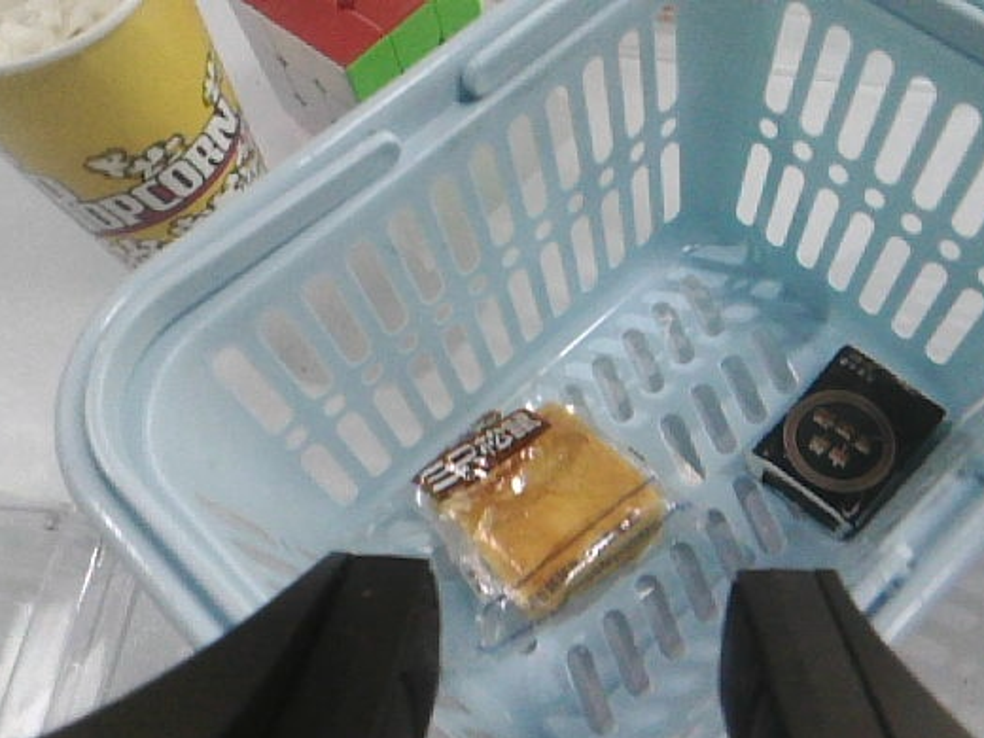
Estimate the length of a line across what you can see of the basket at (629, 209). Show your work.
True size: about 22.6 cm
Edge pixels: (416, 69), (908, 619)
Size in the image = sqrt((908 - 416)^2 + (619 - 69)^2) = 738 px
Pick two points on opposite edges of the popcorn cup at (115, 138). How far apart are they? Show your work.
True size: about 9.1 cm
Edge pixels: (29, 177), (230, 88)
Size in the image = sqrt((230 - 29)^2 + (177 - 88)^2) = 220 px
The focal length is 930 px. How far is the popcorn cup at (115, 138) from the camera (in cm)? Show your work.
Depth = focal length * true size / size in the image = 930 * 9.1 / 220 = 38.5 cm
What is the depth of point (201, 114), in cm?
40.5
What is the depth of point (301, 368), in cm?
33.8
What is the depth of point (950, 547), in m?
0.233
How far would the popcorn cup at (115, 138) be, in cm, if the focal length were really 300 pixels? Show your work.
Depth = focal length * true size / size in the image = 300 * 9.1 / 220 = 12.4 cm
